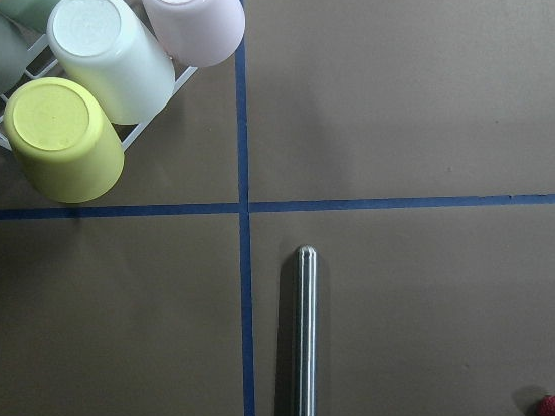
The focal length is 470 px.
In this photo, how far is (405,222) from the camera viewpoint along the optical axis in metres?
0.454

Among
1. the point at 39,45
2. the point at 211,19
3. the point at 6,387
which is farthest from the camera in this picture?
the point at 39,45

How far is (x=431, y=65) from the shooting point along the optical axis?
1.565 ft

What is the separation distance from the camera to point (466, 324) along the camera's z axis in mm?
442

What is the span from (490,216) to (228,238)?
0.846 feet

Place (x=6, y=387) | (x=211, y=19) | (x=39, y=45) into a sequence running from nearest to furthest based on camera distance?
(x=211, y=19)
(x=6, y=387)
(x=39, y=45)

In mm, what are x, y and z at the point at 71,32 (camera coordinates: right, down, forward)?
(-132, -113, 305)

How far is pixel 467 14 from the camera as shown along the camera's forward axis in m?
0.486

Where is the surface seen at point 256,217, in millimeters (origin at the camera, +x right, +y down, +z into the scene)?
(-20, 9, 451)

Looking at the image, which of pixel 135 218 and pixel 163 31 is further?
pixel 135 218

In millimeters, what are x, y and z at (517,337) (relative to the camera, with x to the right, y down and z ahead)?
(231, 124, 441)

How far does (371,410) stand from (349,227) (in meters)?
0.171

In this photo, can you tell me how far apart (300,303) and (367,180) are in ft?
0.452

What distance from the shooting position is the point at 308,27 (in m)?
0.479

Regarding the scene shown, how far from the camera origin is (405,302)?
0.443 meters

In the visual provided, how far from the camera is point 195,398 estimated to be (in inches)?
16.76

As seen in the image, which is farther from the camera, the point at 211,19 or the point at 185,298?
the point at 185,298

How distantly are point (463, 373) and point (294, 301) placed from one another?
0.174 metres

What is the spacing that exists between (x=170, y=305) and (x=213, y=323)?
43mm

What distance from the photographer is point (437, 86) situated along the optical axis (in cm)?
47.4

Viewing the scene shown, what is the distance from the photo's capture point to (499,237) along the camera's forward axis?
1.490 ft

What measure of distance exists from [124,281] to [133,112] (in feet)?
0.543

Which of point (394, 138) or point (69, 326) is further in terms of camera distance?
point (394, 138)
